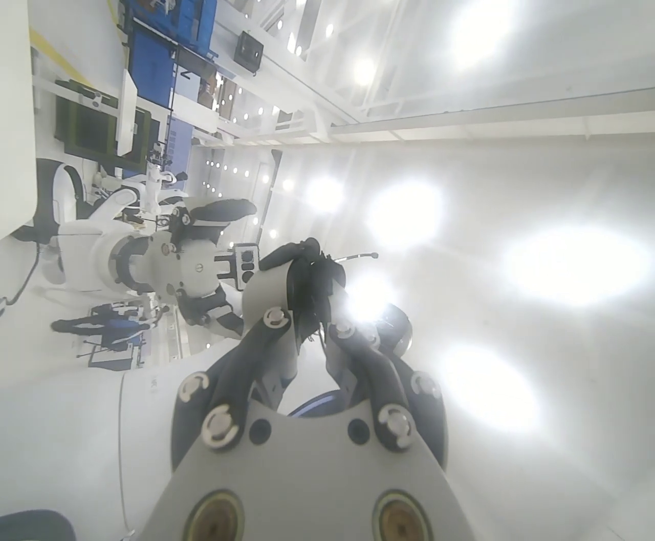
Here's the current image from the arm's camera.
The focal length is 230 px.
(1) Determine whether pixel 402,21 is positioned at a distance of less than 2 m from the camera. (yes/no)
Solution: No.
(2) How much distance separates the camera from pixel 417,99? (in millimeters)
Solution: Roughly 4135 mm.
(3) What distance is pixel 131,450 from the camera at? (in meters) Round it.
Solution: Roughly 0.30 m.
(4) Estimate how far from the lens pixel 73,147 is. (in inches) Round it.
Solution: Roughly 87 in.
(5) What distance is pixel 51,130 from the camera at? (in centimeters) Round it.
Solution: Roughly 211 cm.
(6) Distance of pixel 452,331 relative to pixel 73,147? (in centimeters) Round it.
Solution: Roughly 572 cm.
